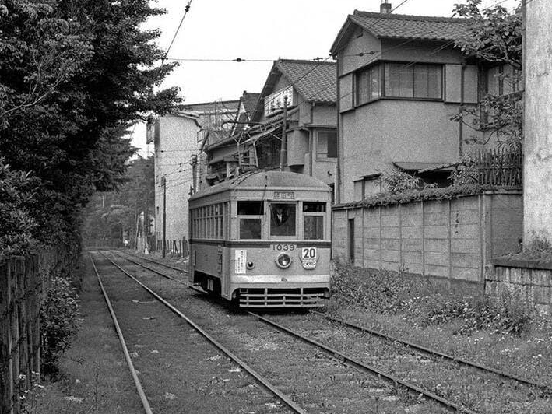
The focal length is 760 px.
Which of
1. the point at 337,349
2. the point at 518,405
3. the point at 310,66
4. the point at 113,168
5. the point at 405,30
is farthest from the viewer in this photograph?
the point at 310,66

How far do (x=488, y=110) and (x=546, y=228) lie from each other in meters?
7.42

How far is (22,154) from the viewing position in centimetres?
1159

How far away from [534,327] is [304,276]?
5306 mm

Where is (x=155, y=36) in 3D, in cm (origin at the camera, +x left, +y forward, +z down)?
(261, 1638, -368)

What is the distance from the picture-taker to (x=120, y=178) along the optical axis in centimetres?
3361

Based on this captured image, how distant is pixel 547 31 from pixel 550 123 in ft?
5.18

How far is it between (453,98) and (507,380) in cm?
1623

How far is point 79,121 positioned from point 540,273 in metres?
8.70

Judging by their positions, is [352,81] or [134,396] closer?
[134,396]

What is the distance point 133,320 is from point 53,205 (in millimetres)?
3003

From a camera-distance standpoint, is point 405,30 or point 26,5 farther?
point 405,30

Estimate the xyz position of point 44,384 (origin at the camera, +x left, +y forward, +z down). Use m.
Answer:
(2.66, 8.73, 2.04)

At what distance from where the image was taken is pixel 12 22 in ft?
33.8

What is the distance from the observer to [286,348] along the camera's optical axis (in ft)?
37.5

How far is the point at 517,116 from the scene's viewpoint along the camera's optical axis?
16216mm

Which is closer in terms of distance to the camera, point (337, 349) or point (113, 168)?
point (337, 349)

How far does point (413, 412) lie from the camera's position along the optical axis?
7343 millimetres

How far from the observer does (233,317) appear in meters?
15.5

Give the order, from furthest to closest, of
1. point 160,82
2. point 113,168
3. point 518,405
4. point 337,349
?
point 113,168 > point 160,82 > point 337,349 > point 518,405

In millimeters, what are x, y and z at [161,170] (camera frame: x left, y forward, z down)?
(10180, 67412, -3289)

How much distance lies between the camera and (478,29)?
56.0 ft

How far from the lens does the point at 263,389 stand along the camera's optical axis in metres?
8.61
